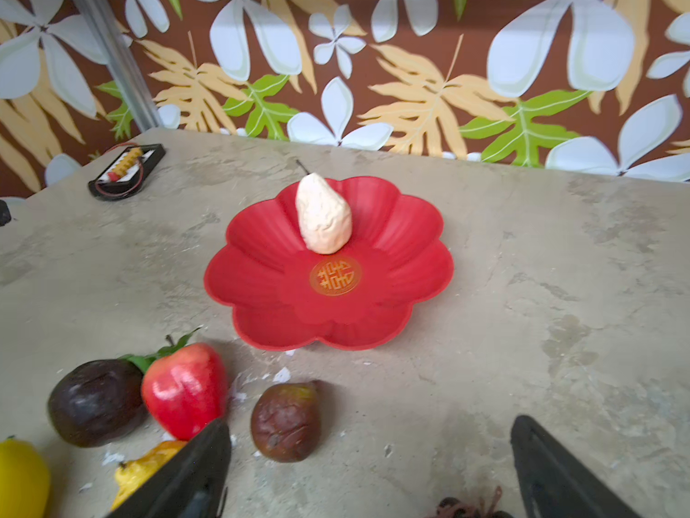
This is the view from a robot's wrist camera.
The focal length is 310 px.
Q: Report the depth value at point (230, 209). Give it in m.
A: 0.485 m
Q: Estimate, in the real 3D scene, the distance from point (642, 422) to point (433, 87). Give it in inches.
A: 19.2 in
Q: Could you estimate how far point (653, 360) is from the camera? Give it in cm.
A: 25.7 cm
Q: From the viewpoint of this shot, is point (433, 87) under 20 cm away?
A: no
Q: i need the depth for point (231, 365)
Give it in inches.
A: 12.0 in
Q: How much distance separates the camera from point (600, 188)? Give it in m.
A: 0.435 m
